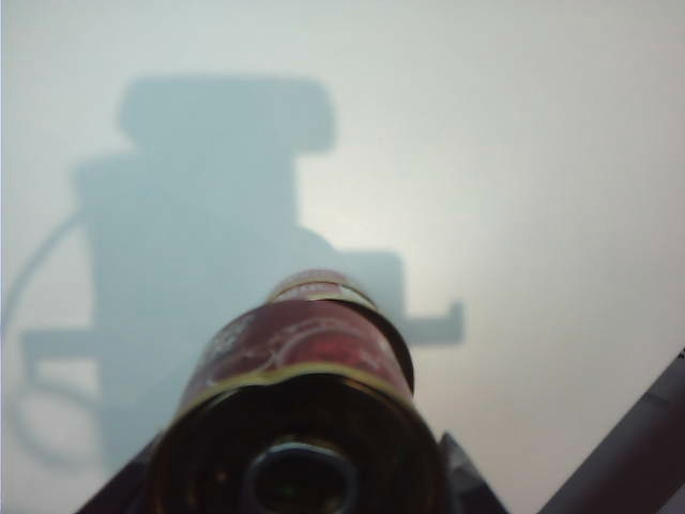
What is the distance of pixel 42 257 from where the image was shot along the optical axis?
0.661 feet

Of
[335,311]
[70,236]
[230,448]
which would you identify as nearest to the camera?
[230,448]

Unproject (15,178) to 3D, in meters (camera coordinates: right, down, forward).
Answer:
(-0.136, -0.032, 0.197)

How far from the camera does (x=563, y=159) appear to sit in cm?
21.8

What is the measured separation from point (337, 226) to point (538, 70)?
11.1 cm

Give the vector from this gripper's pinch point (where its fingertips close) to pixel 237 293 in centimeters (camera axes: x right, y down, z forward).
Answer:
(-4.0, -2.2, 11.6)

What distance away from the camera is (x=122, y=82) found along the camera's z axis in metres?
0.197

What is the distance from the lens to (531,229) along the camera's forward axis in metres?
0.220

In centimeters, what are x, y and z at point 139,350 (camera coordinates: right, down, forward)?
(-9.1, 4.0, 20.9)

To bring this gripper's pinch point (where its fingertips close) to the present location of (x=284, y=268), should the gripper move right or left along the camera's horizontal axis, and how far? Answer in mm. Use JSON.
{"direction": "left", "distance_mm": 20}

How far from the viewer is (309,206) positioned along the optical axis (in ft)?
0.688

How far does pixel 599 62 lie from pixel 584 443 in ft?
0.576

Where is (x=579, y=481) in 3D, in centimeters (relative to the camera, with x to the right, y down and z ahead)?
(11.0, 10.7, 23.5)

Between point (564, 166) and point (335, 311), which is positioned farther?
point (564, 166)

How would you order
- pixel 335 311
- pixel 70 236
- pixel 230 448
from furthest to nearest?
pixel 70 236, pixel 335 311, pixel 230 448

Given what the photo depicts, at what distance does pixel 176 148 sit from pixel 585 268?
18.9cm

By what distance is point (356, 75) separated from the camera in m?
0.206

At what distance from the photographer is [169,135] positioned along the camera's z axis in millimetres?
201

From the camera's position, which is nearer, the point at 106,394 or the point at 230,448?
the point at 230,448

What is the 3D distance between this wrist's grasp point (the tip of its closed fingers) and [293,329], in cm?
2.4

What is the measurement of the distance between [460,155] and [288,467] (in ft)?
0.533

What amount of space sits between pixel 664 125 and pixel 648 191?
0.030 m

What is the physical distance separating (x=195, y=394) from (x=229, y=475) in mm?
16

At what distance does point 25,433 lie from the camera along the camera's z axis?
20.8 centimetres

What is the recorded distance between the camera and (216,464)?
0.085m

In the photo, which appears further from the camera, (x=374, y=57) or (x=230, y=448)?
(x=374, y=57)

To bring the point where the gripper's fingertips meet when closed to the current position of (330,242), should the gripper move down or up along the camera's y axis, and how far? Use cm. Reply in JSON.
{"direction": "up", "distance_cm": 4.5}
